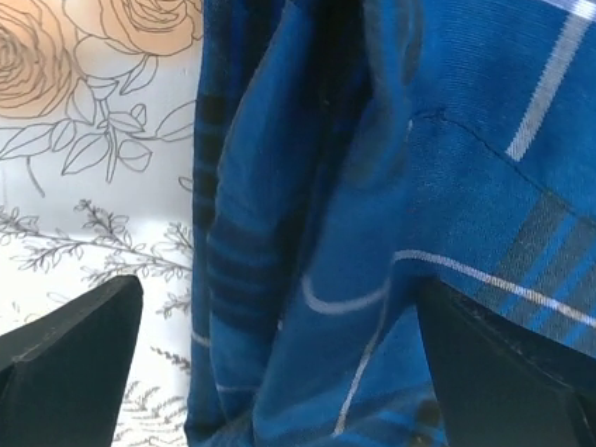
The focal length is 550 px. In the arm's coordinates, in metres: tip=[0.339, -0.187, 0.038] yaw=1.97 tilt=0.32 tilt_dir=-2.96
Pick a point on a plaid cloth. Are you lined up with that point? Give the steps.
Plaid cloth: pixel (473, 87)
Spot straight below the gripper: (277, 292)
Gap right in the picture ≈ 0.044 m
Gap up in the picture ≈ 0.055 m
Picture right, in the arm's axes = (cos(yaw), sin(yaw)) = (cos(1.97), sin(1.97)) = (-0.389, 0.921)
Picture up, in the arm's axes = (-sin(yaw), cos(yaw)) = (-0.921, -0.389)
Move = gap right · picture right + gap up · picture up = 0.044 · (-0.389, 0.921) + 0.055 · (-0.921, -0.389) = (-0.068, 0.019) m
Goal = tip + move = (0.339, -0.187) + (-0.068, 0.019) = (0.271, -0.168) m
Distance to move = √((-0.068)² + 0.019²) = 0.071 m
Lined up (within 0.02 m)? 0.071 ≥ 0.02, so no
